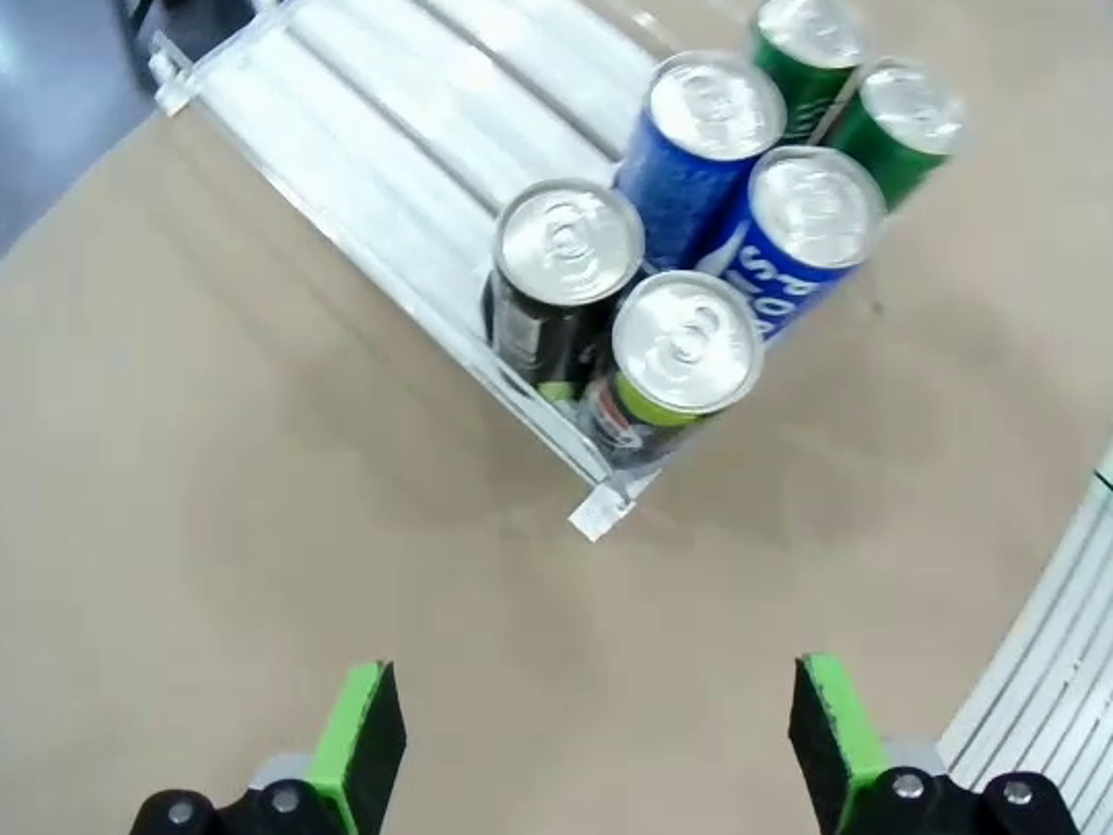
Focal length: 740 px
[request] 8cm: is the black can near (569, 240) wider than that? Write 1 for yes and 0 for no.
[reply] 0
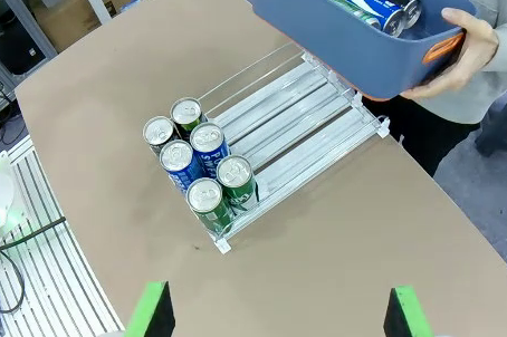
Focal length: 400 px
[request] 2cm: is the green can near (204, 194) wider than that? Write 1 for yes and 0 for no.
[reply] 1
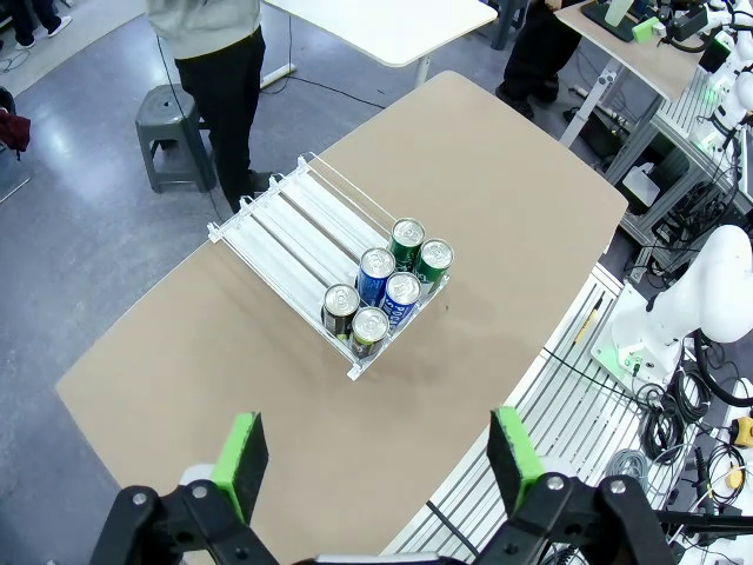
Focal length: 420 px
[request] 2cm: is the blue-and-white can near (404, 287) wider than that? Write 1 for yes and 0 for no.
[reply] 1
